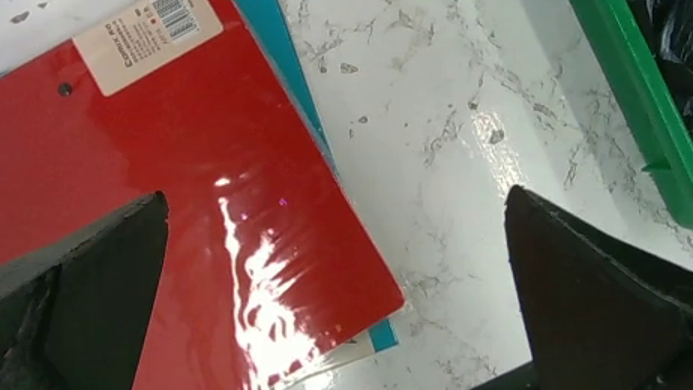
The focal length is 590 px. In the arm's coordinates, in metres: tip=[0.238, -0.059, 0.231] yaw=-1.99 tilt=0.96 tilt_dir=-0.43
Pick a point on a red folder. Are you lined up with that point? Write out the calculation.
Red folder: pixel (275, 273)
Where the gripper would land if it went straight down: (332, 190)
Gap right in the picture: about -0.033 m
Gap up in the picture: about -0.048 m
Picture right, in the arm's axes = (cos(yaw), sin(yaw)) = (cos(-1.99), sin(-1.99)) = (-0.407, -0.913)
Picture up, in the arm's axes = (-sin(yaw), cos(yaw)) = (0.913, -0.407)
Move = gap right * picture right + gap up * picture up = -0.033 * (-0.407, -0.913) + (-0.048) * (0.913, -0.407) = (-0.030, 0.050) m
Target = tip + move = (0.238, -0.059) + (-0.030, 0.050) = (0.208, -0.009) m
Length of the move = sqrt((-0.030)^2 + 0.050^2) = 0.058 m
Lined up (within 0.02 m)? 0.058 >= 0.02, so no
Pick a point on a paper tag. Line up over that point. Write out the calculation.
Paper tag: pixel (171, 21)
Where the gripper would land if it went straight down: (332, 190)
Gap right in the picture: about -0.095 m
Gap up in the picture: about 0.099 m
Picture right, in the arm's axes = (cos(yaw), sin(yaw)) = (cos(-1.99), sin(-1.99)) = (-0.407, -0.913)
Picture up, in the arm's axes = (-sin(yaw), cos(yaw)) = (0.913, -0.407)
Move = gap right * picture right + gap up * picture up = -0.095 * (-0.407, -0.913) + 0.099 * (0.913, -0.407) = (0.129, 0.046) m
Target = tip + move = (0.238, -0.059) + (0.129, 0.046) = (0.367, -0.013) m
Length of the move = sqrt(0.129^2 + 0.046^2) = 0.137 m
Lined up before moving (within 0.02 m)? 0.137 >= 0.02, so no
